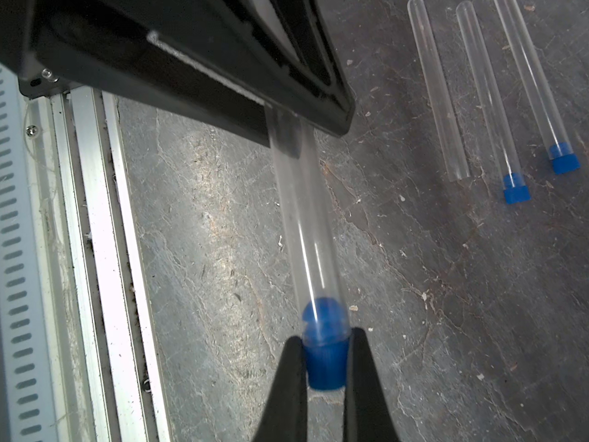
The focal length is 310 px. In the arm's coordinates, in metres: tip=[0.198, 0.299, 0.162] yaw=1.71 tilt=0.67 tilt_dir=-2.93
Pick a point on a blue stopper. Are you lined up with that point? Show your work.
Blue stopper: at (326, 364)
Spot straight below the gripper: (318, 359)
Error right in the picture ~ 0.003 m
Error up in the picture ~ 0.003 m
Picture right, in the arm's axes = (cos(yaw), sin(yaw)) = (cos(1.71), sin(1.71)) = (-0.139, 0.990)
Picture up, in the arm's axes = (-sin(yaw), cos(yaw)) = (-0.990, -0.139)
Move = error right * picture right + error up * picture up = 0.003 * (-0.139, 0.990) + 0.003 * (-0.990, -0.139) = (-0.003, 0.003) m
Goal = tip + move = (0.198, 0.299) + (-0.003, 0.003) = (0.195, 0.302) m
Length of the move = sqrt((-0.003)**2 + 0.003**2) = 0.004 m
Lined up (within 0.02 m)? 0.004 < 0.02, so yes
